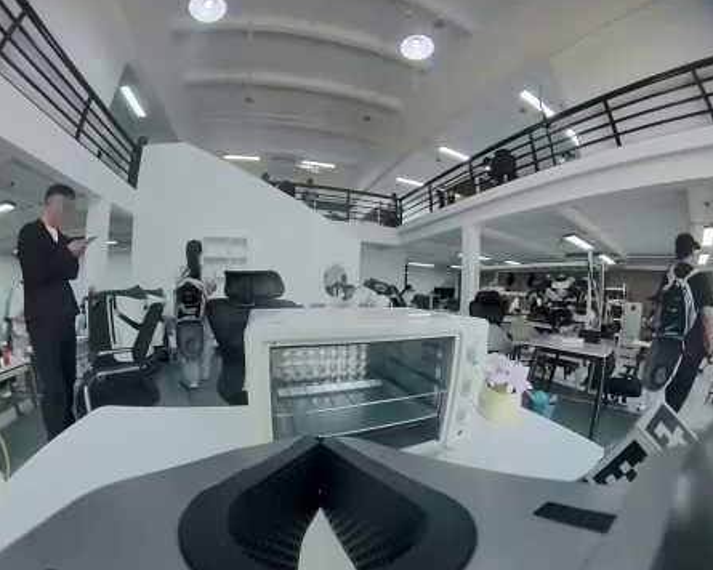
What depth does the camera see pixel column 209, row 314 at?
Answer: 1.161 m.
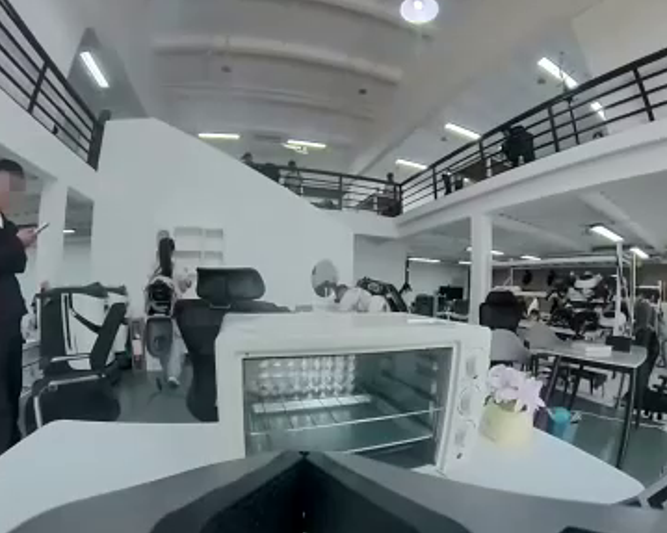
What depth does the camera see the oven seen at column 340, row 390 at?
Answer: 0.598 m.
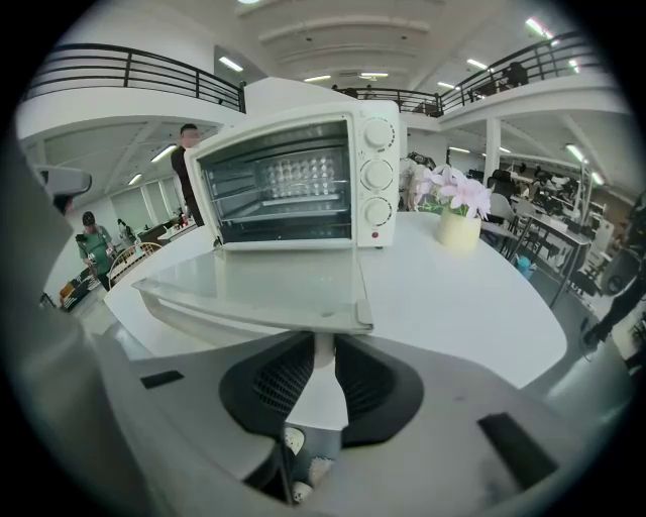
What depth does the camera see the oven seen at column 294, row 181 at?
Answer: 0.469 m.
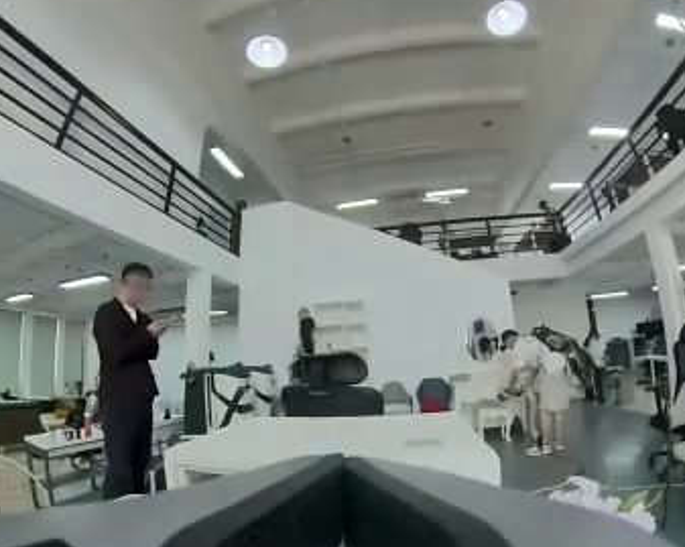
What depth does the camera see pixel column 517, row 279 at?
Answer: 5.352 m.
